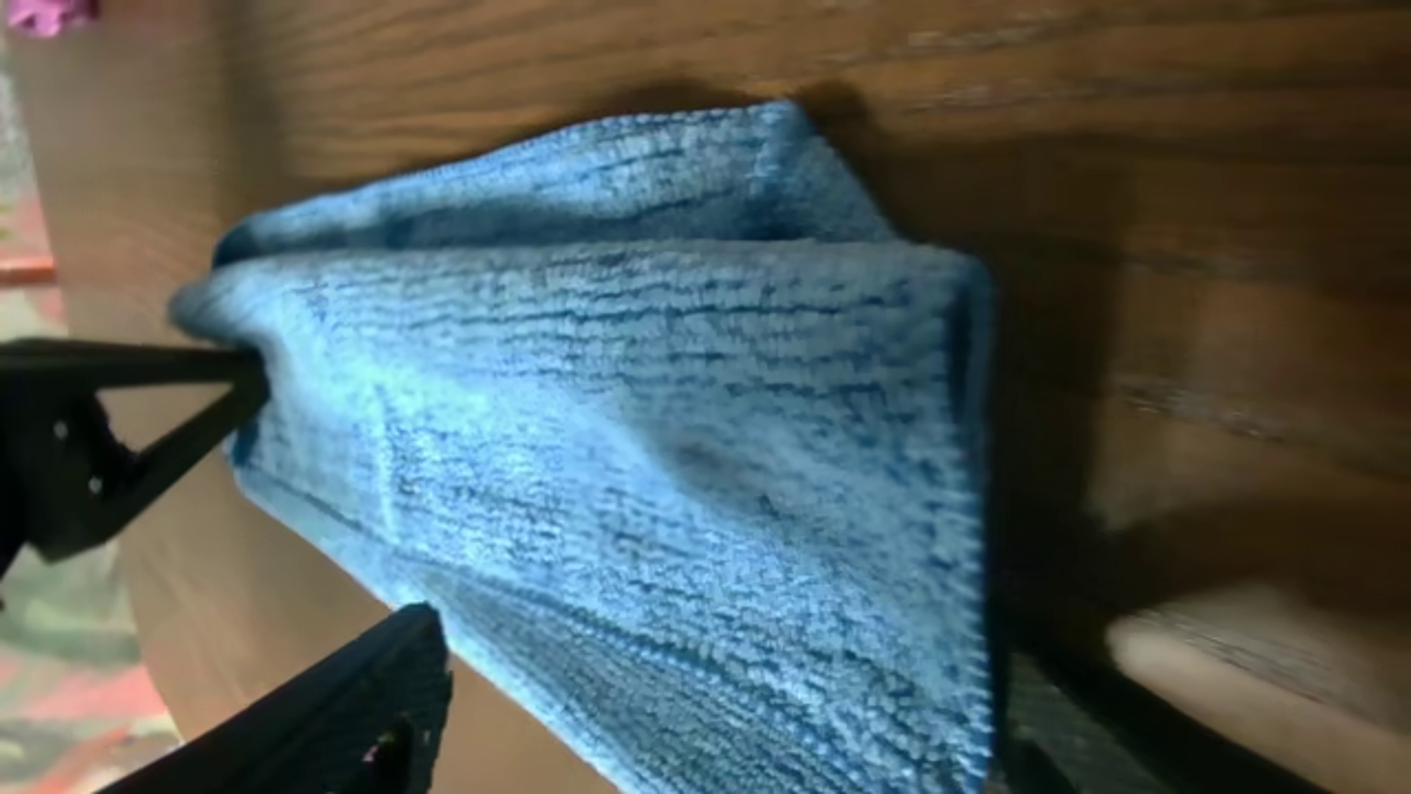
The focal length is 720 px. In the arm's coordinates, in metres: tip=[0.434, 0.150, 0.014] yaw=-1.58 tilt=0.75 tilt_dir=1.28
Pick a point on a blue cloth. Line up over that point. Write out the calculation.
Blue cloth: at (614, 433)
Spot straight below the gripper: (761, 615)
Offset right in the image: about -0.028 m
Offset up in the image: about 0.024 m
Image right, in the arm's axes = (cos(yaw), sin(yaw)) = (cos(-1.58), sin(-1.58)) = (-0.009, -1.000)
Image up, in the arm's axes = (-sin(yaw), cos(yaw)) = (1.000, -0.009)
Move = offset right * image right + offset up * image up = -0.028 * (-0.009, -1.000) + 0.024 * (1.000, -0.009) = (0.024, 0.028) m
Goal = tip + move = (0.434, 0.150) + (0.024, 0.028) = (0.458, 0.178) m
Length of the move = sqrt(0.024^2 + 0.028^2) = 0.037 m
Lined up to begin with (within 0.02 m)? 0.037 >= 0.02, so no
